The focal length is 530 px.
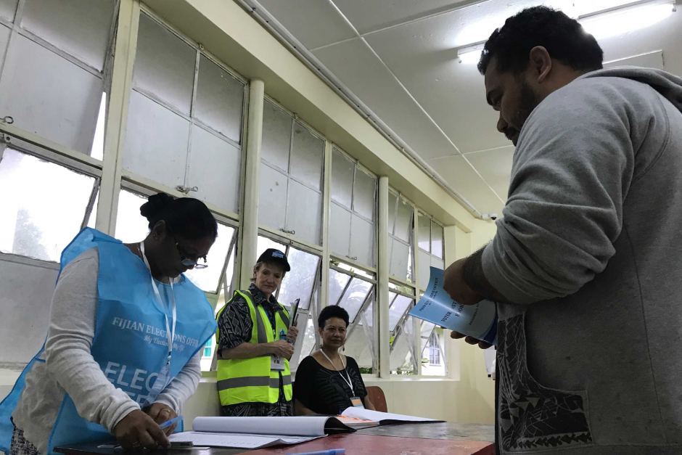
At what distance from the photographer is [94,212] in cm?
266

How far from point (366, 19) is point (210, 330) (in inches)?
112

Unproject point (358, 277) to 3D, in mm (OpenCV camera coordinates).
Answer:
(181, 511, 5402)

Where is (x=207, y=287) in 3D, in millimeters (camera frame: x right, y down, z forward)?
(-867, 387, 3447)

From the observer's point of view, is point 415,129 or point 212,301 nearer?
point 212,301

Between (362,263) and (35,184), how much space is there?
3502mm

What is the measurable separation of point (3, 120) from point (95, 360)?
56.7 inches

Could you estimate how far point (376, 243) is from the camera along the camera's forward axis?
5855mm

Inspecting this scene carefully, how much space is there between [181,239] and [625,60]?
419cm

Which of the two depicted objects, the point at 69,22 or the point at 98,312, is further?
the point at 69,22

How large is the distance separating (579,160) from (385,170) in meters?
5.07

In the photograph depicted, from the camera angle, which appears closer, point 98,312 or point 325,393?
point 98,312

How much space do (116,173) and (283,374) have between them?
1.50 meters

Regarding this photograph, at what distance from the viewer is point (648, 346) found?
719 millimetres

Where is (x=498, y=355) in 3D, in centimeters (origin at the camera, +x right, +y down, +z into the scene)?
(27, 22, 91)

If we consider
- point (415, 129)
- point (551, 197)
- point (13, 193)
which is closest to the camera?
point (551, 197)

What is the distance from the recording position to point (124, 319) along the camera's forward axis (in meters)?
1.44

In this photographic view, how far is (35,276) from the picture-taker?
92.7 inches

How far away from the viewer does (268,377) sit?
3.08 metres

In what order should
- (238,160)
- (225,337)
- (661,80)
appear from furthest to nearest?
1. (238,160)
2. (225,337)
3. (661,80)

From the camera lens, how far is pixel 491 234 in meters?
8.67

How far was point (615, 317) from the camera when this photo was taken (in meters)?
0.75

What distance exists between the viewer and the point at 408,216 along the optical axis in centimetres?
687
